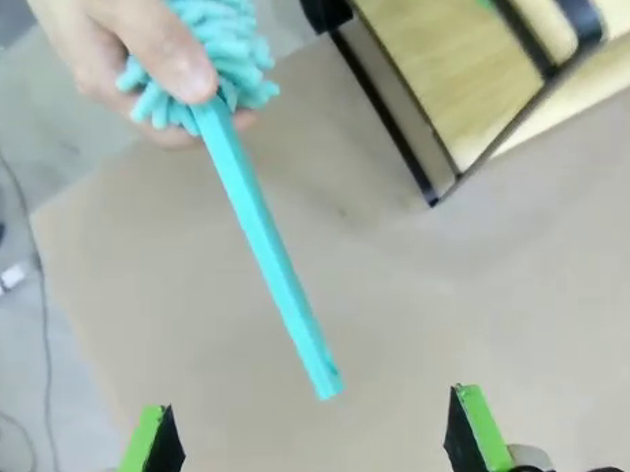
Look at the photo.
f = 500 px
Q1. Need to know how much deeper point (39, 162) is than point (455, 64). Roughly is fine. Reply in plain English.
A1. The depth gap between point (455, 64) and the farther point (39, 162) is 1.22 m.

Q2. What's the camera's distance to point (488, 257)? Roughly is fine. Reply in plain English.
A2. The camera sees point (488, 257) at a depth of 0.45 m.

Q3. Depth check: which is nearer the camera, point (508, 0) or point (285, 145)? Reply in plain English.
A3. Of point (508, 0) and point (285, 145), the shallower in depth is point (508, 0).

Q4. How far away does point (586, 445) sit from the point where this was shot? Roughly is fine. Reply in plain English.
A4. The distance from the camera to point (586, 445) is 0.43 m.

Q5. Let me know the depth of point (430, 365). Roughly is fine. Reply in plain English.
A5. Seen from the camera, point (430, 365) lies at a depth of 0.45 m.

